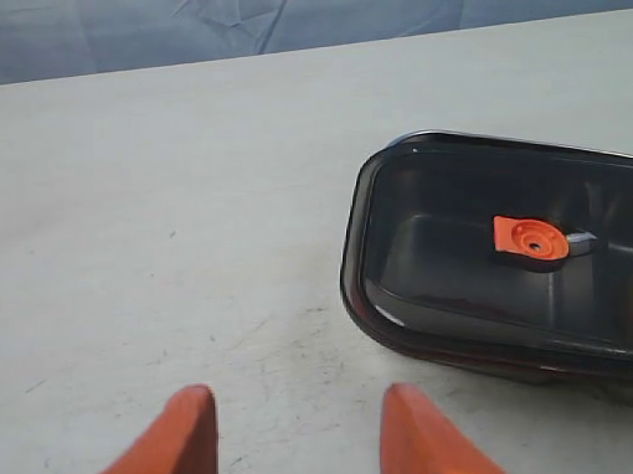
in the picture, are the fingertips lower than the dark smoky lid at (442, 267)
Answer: Yes.
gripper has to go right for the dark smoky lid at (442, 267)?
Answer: Yes.
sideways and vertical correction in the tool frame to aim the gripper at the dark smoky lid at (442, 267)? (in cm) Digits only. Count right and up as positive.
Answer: [9.8, -6.8]
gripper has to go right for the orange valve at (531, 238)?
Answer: Yes.
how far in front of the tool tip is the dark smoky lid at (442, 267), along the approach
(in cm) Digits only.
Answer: 27.9
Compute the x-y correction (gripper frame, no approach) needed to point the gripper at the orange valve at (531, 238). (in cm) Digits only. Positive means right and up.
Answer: [15.0, -4.5]
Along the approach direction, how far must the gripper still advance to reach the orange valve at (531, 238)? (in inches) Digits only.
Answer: 10.6
